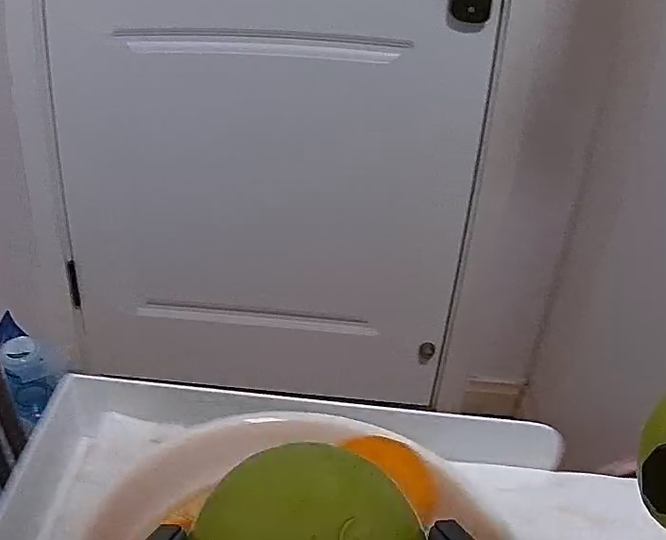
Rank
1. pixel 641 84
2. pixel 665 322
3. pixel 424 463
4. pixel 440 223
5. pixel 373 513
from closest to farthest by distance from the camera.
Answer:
pixel 373 513
pixel 424 463
pixel 665 322
pixel 641 84
pixel 440 223

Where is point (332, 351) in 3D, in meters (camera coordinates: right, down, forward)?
(-0.002, 0.166, 1.431)

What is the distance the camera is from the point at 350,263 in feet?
4.339

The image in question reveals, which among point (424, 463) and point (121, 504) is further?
point (424, 463)

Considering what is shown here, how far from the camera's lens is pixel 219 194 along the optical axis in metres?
1.259

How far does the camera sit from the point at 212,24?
3.608 feet

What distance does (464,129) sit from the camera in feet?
3.830

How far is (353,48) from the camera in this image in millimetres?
1109

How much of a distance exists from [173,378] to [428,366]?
54.7 cm

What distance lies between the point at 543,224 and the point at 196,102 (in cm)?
64.9

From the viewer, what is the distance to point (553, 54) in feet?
3.552

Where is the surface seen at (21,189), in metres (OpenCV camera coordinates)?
(-0.572, -0.164, 1.217)

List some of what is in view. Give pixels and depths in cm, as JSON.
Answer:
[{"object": "white fruit bowl", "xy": [150, 490], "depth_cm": 31.3}, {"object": "table", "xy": [25, 483], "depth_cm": 29.8}]

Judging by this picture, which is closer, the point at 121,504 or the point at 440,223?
the point at 121,504

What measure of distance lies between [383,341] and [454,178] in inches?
14.89

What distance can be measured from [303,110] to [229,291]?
0.399 m

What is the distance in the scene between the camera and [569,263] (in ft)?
4.083

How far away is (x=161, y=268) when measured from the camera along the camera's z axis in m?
1.349
